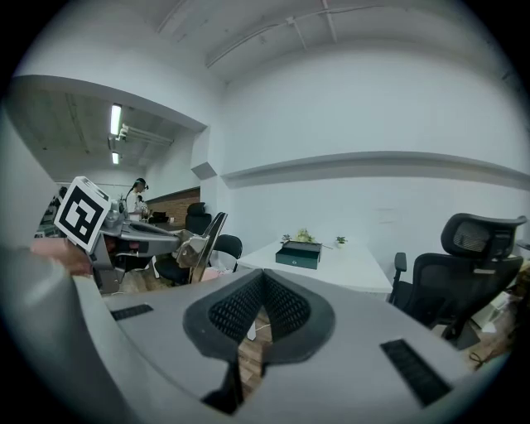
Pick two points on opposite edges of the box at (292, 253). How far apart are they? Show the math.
True size ≈ 25.7 cm
Opposite edges: (277, 252), (319, 256)
Size in the image = √((319 − 277)² + (256 − 252)²) = 42 px
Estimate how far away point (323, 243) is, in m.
1.010
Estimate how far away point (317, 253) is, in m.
0.675
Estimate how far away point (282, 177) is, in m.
1.202
